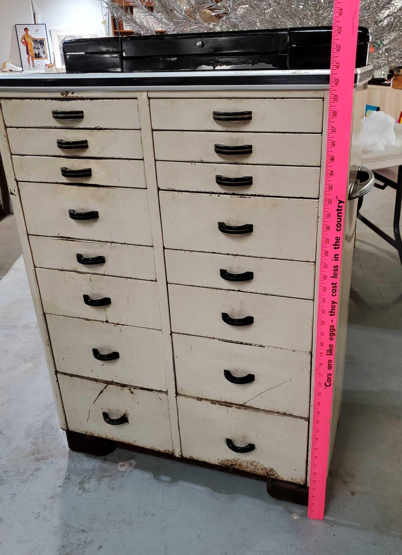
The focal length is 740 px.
If I'm looking through this camera, how far away is the black equipment case on cabinet seen at (x=211, y=51)?
A. 5.7 feet
B. 4.0 feet
B. 4.0 feet
Longest visible extent of the black equipment case on cabinet seen at (x=211, y=51)?
A. 2.5 feet
B. 1.6 feet
B. 1.6 feet
At what distance from the camera does the black drawer pull handle seen at (x=232, y=116) appear?
A. 6.9 feet
B. 2.3 feet
C. 1.3 feet
D. 4.0 feet
D. 4.0 feet
How far from the cabinet drawer seen at (x=255, y=108) is the black equipment case on cabinet seen at (x=211, y=51)?
A. 0.2 feet
B. 0.4 feet
C. 0.8 feet
D. 0.1 feet
B. 0.4 feet
Length of the dark cabinet foot seen at (x=89, y=444) (longest side)?
A. 0.2 feet
B. 0.3 feet
B. 0.3 feet
